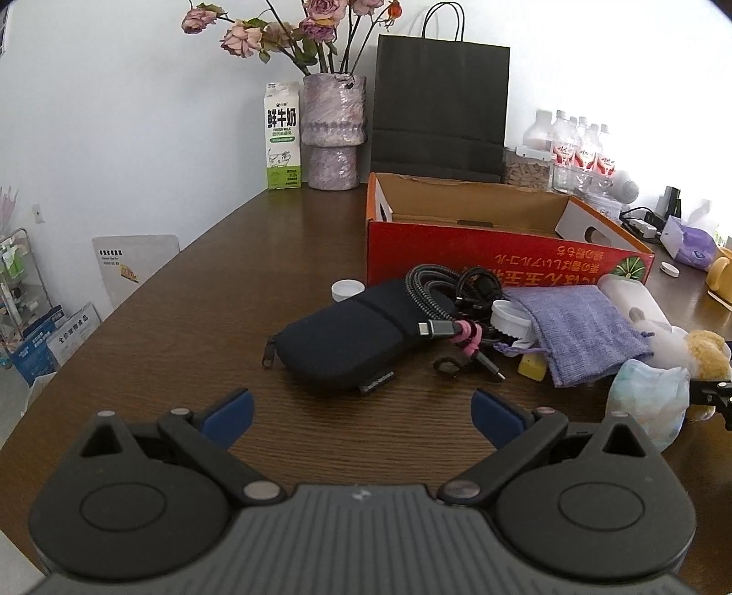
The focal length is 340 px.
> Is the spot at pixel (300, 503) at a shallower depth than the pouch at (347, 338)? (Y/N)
Y
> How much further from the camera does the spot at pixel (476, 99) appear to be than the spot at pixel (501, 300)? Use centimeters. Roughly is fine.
26 centimetres
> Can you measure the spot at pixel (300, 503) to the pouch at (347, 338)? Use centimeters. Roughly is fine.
17 centimetres
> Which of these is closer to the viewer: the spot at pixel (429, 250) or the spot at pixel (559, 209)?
the spot at pixel (429, 250)
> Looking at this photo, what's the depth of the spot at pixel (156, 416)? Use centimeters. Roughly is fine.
19 centimetres
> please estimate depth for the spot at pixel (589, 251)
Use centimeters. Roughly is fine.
28 centimetres
